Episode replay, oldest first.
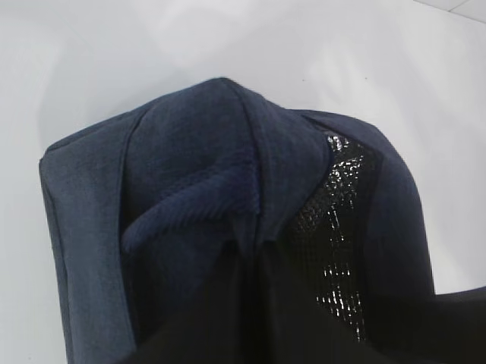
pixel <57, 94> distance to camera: 29.7 cm
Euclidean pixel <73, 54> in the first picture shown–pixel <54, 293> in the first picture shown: 18.7 cm
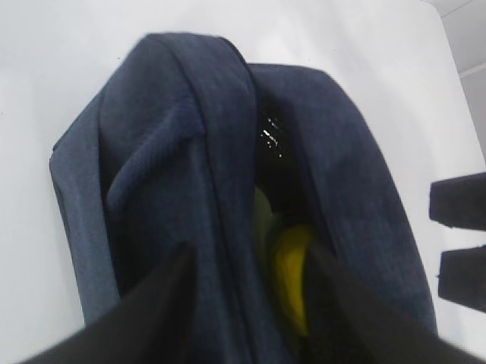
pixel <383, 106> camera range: 49.9 cm
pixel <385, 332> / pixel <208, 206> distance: 6.8 cm
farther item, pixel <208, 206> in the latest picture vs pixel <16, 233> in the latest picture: Pixel <16, 233> in the latest picture
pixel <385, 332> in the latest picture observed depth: 7.1 cm
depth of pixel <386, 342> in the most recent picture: 6.7 cm
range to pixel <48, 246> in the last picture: 26.0 cm
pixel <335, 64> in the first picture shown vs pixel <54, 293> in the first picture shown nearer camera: Pixel <54, 293> in the first picture shown
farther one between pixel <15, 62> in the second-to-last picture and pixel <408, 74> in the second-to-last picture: Pixel <408, 74> in the second-to-last picture
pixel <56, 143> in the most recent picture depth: 26.9 cm
